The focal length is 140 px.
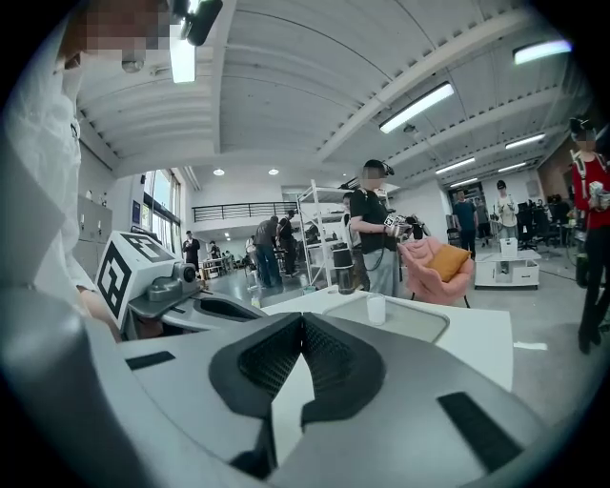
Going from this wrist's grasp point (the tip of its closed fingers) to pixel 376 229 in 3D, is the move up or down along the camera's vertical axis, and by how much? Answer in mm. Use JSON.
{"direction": "up", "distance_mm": 151}

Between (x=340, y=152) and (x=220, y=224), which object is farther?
(x=220, y=224)

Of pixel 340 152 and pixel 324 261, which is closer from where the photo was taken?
pixel 324 261

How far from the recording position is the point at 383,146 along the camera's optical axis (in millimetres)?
2752

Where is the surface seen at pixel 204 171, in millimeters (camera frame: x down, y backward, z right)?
(-3489, -5914, -4999)

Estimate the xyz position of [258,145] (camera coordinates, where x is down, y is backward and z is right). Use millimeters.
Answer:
(-1785, -2332, -860)

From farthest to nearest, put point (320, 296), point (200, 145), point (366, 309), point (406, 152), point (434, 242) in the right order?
point (406, 152)
point (200, 145)
point (434, 242)
point (320, 296)
point (366, 309)

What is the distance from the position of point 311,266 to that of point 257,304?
1.157 m

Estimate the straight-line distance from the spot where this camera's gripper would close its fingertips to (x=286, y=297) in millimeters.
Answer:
2386

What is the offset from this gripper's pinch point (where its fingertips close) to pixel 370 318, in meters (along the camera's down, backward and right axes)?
(0.189, -0.289, 0.210)

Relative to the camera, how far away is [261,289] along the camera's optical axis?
9.785ft

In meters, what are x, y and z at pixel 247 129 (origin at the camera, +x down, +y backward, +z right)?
(-1.792, -1.875, -0.921)

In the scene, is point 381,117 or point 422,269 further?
point 381,117

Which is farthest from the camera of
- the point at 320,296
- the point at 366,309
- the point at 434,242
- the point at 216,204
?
the point at 216,204

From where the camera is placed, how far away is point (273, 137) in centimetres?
221.7

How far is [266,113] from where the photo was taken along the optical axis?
166.6 centimetres

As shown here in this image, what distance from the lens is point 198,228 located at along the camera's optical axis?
648.0 cm

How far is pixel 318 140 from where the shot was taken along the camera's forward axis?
2.481m

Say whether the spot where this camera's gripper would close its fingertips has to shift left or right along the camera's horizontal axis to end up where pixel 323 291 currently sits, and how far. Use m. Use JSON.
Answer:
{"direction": "right", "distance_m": 0.113}

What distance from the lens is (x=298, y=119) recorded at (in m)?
1.896

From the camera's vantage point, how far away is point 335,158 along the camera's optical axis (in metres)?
3.114

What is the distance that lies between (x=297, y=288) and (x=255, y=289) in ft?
3.263

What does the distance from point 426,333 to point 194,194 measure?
9250 millimetres

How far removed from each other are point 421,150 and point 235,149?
13.168 feet

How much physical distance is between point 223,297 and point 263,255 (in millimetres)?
2965

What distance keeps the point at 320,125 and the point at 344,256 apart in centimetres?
249.7

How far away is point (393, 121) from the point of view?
5.027 feet
